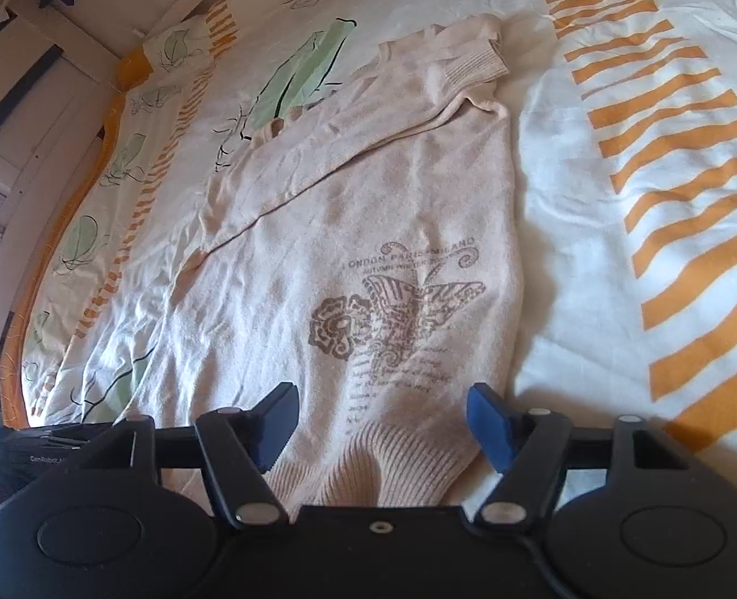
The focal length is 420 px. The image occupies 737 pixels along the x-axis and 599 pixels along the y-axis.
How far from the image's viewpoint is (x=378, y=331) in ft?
0.814

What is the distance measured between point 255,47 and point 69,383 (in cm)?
81.1

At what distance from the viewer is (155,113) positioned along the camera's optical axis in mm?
987

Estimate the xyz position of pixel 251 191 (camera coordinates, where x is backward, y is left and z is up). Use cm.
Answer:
(-44.4, 13.1, 12.0)

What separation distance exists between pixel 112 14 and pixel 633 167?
5.702 feet

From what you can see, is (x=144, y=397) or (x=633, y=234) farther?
(x=144, y=397)

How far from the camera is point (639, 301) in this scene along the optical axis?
0.155m

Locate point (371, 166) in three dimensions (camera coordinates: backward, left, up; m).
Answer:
(-0.332, -0.002, 0.110)

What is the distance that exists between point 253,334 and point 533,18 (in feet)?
1.253

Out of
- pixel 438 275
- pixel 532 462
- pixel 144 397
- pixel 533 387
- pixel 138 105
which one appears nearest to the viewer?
pixel 532 462

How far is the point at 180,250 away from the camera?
0.534 meters

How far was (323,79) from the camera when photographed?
1.642 feet

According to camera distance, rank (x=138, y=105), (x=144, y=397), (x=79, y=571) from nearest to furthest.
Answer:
1. (x=79, y=571)
2. (x=144, y=397)
3. (x=138, y=105)

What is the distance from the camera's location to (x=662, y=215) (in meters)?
0.156

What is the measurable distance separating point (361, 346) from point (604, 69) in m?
0.258

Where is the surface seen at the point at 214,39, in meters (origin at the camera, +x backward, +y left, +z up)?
(-1.032, 0.476, 0.786)

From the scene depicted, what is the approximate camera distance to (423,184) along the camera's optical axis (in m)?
0.286

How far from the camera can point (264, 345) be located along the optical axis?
31.1 centimetres

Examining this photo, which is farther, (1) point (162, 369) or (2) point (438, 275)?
(1) point (162, 369)

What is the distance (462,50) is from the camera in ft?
1.029

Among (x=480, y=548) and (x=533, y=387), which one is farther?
(x=533, y=387)

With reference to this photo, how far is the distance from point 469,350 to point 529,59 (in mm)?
251

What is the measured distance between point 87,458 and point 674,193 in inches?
9.37
